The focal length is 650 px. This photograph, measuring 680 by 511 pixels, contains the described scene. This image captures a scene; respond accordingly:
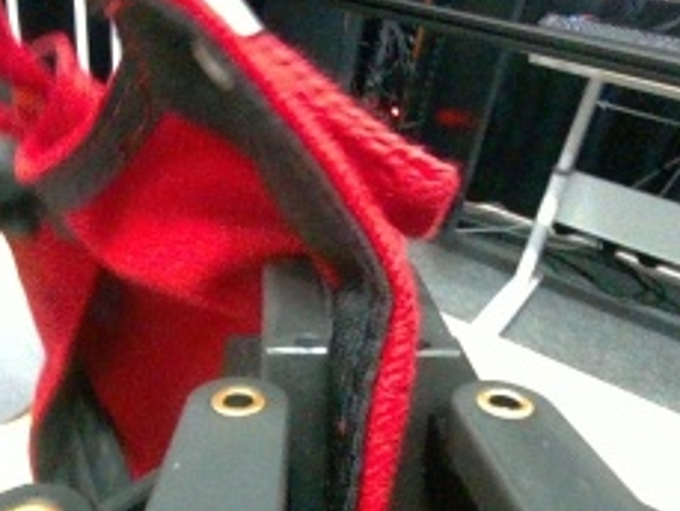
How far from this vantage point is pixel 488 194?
2.34 m

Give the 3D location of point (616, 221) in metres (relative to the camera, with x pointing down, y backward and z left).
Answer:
(-0.086, -1.743, -0.702)

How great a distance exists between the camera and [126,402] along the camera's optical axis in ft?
0.53

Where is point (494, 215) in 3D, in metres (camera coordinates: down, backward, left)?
(-0.138, -2.323, -0.529)

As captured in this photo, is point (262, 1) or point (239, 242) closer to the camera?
point (239, 242)

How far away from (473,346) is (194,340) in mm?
516

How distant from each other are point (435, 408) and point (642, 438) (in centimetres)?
55.5

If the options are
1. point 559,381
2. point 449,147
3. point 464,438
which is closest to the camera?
point 464,438

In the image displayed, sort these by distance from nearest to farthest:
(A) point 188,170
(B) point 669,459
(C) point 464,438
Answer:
(C) point 464,438
(A) point 188,170
(B) point 669,459

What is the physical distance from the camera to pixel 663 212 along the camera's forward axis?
5.495ft

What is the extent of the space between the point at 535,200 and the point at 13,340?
2015 millimetres

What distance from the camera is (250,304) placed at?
119 mm

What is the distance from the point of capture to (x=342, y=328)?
88 mm

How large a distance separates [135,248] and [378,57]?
1.99 meters

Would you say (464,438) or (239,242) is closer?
(464,438)

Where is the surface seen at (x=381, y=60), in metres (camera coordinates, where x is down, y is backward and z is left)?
(-0.595, -2.016, -0.121)

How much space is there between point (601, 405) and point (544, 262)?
1596 mm

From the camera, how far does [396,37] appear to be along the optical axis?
200.7 cm

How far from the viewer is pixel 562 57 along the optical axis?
3.718 feet

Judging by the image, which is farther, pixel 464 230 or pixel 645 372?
pixel 464 230

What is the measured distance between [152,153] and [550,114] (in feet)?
7.16

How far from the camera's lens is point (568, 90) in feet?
6.87

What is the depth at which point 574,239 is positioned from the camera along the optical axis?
2182 millimetres
